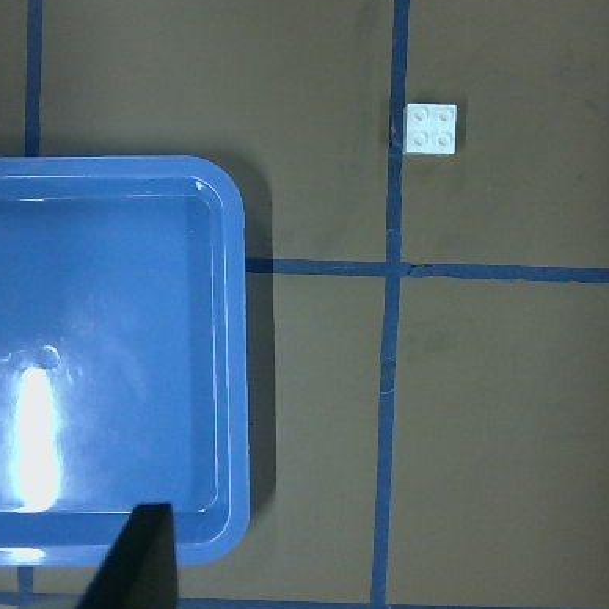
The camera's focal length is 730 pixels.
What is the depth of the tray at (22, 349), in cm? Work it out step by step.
Real size ≈ 26.7 cm
Opposite edges: (51, 157), (51, 565)
Size in pixels = 565 - 157 = 408 px
Distance from the camera = focal length × real size / size in pixels = 730 × 26.7 / 408 = 47.8 cm
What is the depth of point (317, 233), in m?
0.498
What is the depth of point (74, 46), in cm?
49.0
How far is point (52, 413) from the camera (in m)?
0.502
